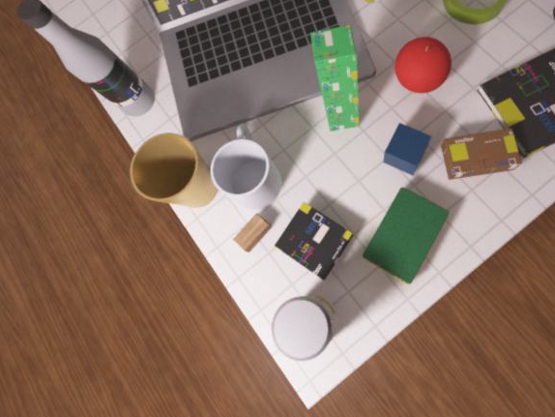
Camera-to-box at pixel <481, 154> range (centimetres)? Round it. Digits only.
52

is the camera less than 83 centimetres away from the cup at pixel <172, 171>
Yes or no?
Yes.

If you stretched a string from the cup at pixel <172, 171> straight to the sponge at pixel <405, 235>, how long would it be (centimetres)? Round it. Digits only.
35

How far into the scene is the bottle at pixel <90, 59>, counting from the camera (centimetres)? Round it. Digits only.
53

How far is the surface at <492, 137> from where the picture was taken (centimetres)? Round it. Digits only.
52

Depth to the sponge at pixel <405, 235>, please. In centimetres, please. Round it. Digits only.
52

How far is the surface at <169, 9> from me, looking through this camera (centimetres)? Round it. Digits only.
67

